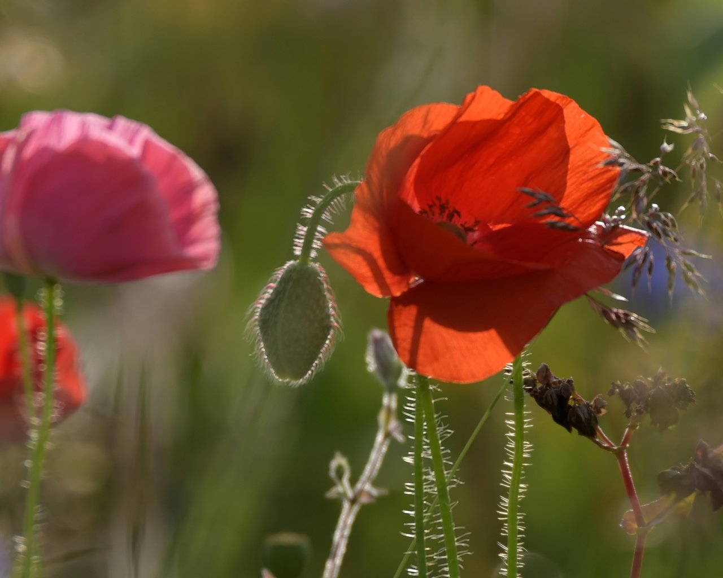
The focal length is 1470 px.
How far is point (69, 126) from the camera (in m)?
0.311
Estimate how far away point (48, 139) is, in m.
0.308
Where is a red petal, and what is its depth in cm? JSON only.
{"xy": [493, 312], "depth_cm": 28.6}
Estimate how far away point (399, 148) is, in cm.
29.0
